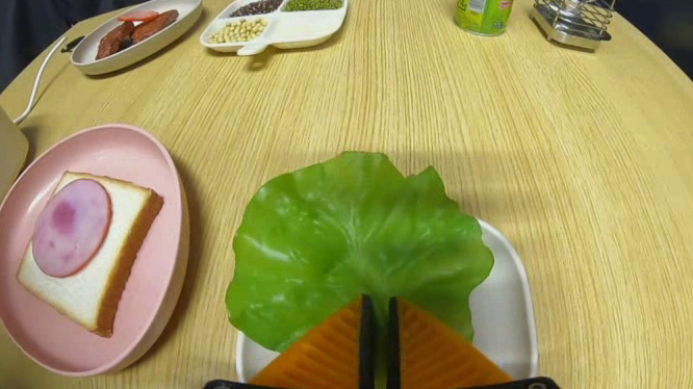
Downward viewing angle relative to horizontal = 57°
